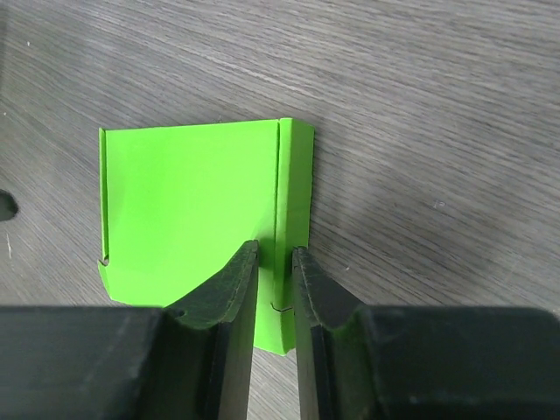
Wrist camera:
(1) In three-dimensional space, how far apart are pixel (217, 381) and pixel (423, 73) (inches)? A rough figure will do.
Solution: They're about 5in apart.
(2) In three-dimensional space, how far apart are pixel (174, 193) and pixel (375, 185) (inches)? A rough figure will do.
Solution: They're about 4in apart.
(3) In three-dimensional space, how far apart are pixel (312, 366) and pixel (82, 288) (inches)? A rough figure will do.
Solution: They're about 10in apart.
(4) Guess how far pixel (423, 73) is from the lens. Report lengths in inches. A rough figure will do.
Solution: Pixel (423, 73) sits about 5in away.
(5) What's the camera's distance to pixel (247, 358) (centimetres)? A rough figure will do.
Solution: 10cm, roughly.
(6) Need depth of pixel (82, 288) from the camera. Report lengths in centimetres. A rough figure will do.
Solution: Depth: 27cm.
